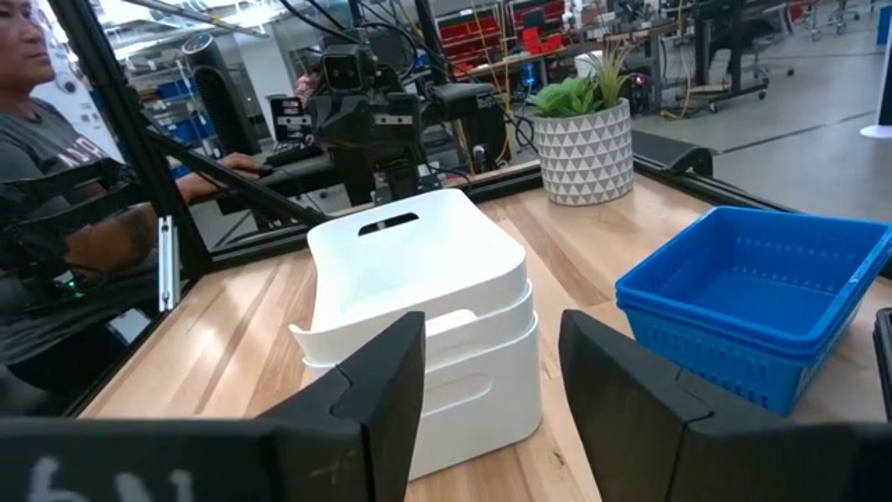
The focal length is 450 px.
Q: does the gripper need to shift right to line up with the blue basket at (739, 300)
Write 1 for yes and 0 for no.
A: 1
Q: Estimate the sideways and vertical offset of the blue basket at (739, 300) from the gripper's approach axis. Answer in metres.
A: The sideways and vertical offset from the gripper's axis to the blue basket at (739, 300) is 0.225 meters to the right and 0.106 meters down.
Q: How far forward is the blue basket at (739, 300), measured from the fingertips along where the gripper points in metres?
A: The blue basket at (739, 300) lies ahead of the gripper tips, along the gripper axis, by 0.227 meters.
